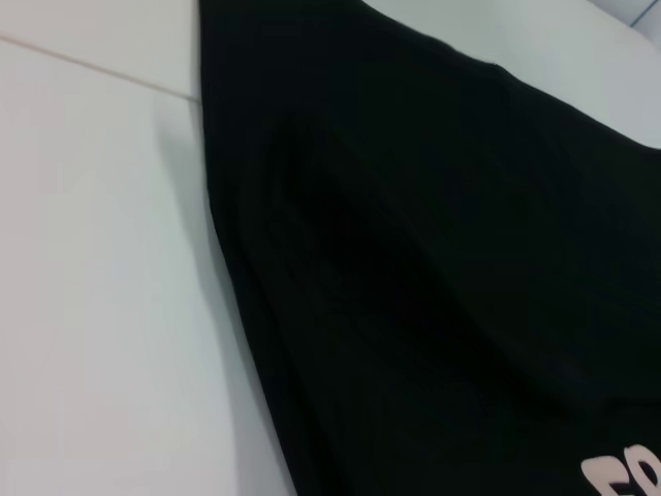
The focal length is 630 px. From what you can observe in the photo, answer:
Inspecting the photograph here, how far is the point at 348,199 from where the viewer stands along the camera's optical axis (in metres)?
0.284

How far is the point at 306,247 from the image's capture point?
0.271 metres

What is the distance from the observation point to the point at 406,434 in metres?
0.232

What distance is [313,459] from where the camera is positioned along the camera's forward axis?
21.3cm

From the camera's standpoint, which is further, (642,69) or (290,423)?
(642,69)

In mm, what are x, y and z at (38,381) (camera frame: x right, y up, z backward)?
(-84, -38, -187)

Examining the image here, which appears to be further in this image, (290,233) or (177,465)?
(290,233)

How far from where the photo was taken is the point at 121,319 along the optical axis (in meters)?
0.214

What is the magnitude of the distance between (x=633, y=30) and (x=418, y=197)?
2.899 feet

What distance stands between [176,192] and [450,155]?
8.27 inches

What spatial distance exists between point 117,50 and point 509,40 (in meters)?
0.462

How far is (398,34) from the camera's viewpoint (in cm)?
48.5

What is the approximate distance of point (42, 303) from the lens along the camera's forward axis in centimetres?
20.3

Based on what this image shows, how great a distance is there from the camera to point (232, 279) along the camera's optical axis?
0.248 meters

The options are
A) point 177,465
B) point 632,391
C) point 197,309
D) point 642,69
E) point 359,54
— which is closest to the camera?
point 177,465

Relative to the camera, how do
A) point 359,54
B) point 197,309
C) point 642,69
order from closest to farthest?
1. point 197,309
2. point 359,54
3. point 642,69

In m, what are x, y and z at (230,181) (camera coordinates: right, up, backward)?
(-0.041, 0.031, -0.280)

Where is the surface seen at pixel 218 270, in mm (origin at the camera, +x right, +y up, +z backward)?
(-42, -7, -250)

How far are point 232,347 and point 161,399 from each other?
35 mm

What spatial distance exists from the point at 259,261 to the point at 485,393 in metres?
0.114

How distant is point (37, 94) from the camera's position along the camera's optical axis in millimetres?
258

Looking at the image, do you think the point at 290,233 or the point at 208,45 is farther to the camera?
the point at 208,45

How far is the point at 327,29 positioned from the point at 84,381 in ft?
1.032
